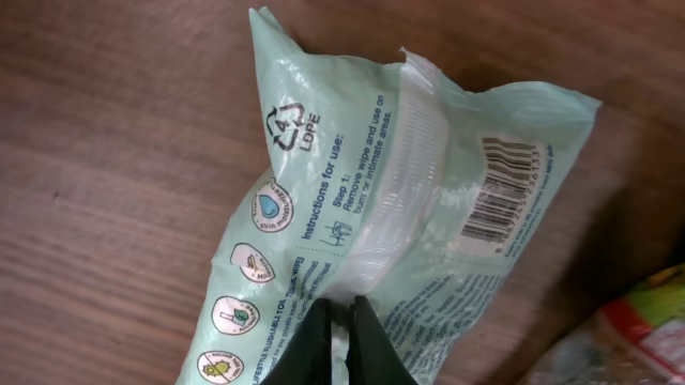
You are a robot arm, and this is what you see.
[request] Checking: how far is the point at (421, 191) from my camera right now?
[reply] 81 millimeters
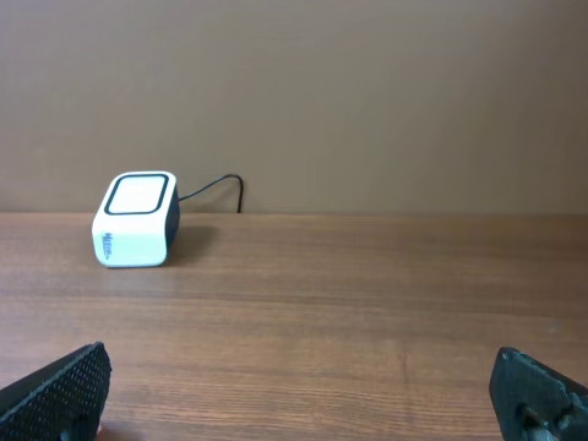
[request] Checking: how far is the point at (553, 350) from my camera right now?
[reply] 351 millimeters
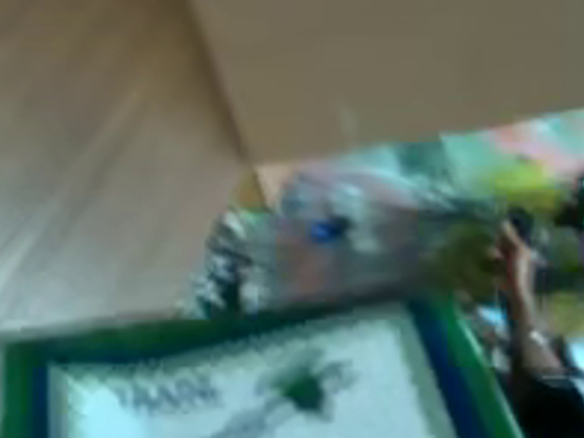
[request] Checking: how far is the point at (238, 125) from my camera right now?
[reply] 964 millimeters
